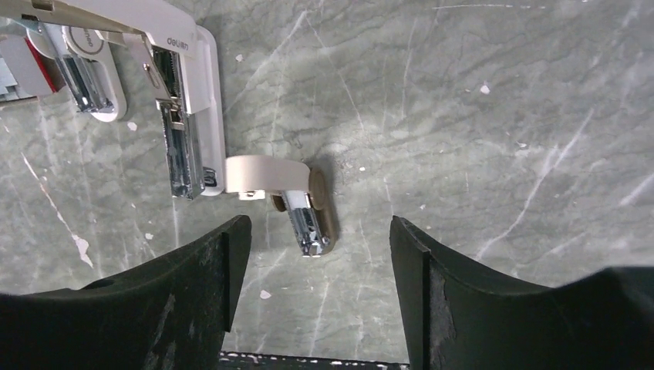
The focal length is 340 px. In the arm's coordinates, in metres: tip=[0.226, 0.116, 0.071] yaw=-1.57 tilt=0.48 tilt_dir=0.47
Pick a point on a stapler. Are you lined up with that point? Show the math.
Stapler: at (171, 45)
Where the gripper would land: (348, 169)
Gap right in the image ≈ -0.076 m
Gap up in the image ≈ 0.073 m
Image right, in the arm's axes = (cos(yaw), sin(yaw)) = (cos(-1.57), sin(-1.57)) = (0.001, -1.000)
Image up, in the arm's axes = (-sin(yaw), cos(yaw)) = (1.000, 0.001)
Move = gap right × image right + gap up × image up = -0.076 × (0.001, -1.000) + 0.073 × (1.000, 0.001) = (0.073, 0.076) m
New position = tip + move = (0.226, 0.116) + (0.073, 0.076) = (0.299, 0.192) m
Length of the move = √(0.073² + 0.076²) = 0.105 m
Lined up (within 0.02 m)? 0.105 ≥ 0.02, so no
